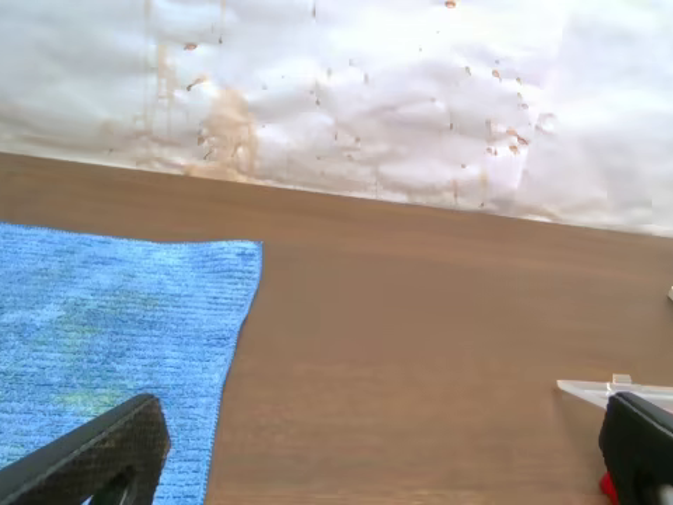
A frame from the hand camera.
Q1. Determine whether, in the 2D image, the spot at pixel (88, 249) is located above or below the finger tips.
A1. above

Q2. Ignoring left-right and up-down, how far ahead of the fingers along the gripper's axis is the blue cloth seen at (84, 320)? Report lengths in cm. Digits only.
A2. 19.6

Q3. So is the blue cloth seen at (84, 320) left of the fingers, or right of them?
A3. left

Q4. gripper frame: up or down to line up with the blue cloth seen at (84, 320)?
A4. down

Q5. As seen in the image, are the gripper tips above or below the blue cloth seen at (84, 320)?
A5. below

